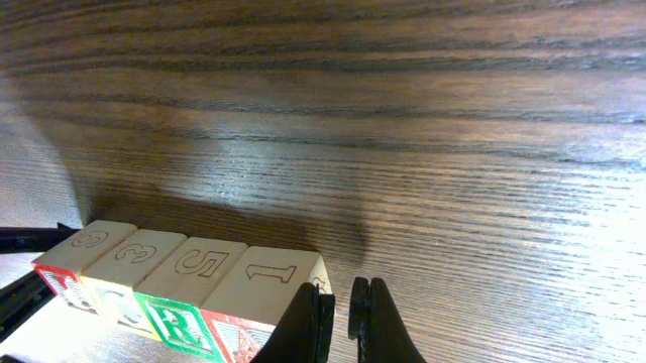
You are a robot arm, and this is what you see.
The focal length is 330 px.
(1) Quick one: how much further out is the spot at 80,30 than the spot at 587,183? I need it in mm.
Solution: 32 mm
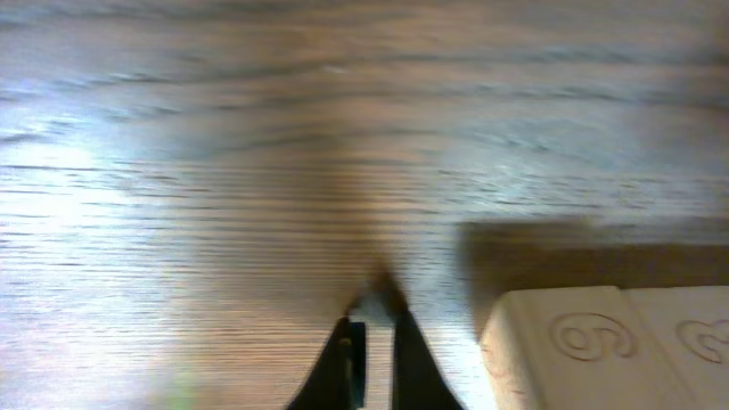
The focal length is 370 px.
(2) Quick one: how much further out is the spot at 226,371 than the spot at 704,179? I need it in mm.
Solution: 45 mm
